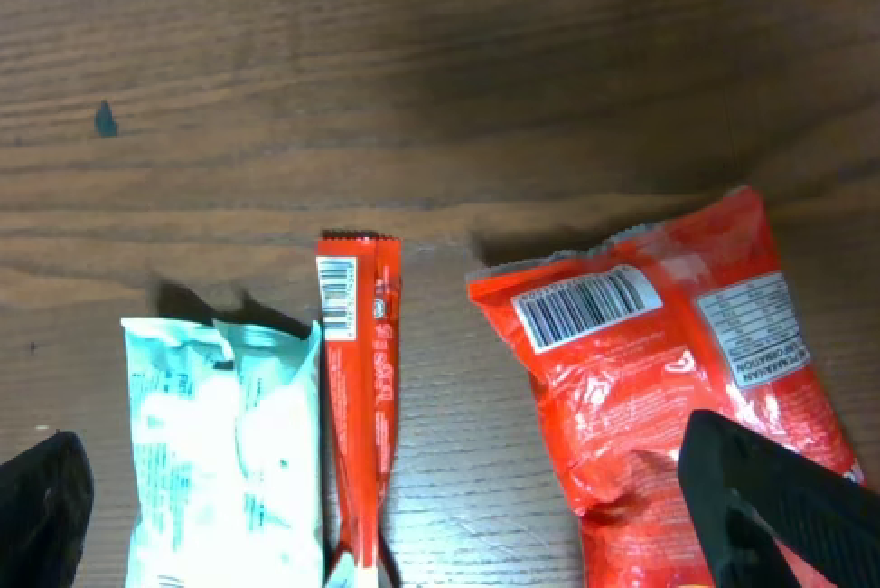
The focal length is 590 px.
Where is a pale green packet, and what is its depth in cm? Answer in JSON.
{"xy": [221, 377], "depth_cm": 21.9}
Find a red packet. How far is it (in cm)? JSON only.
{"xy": [358, 261], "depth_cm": 23.0}
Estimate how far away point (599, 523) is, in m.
0.200
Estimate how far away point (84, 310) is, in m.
0.254
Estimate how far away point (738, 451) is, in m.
0.081
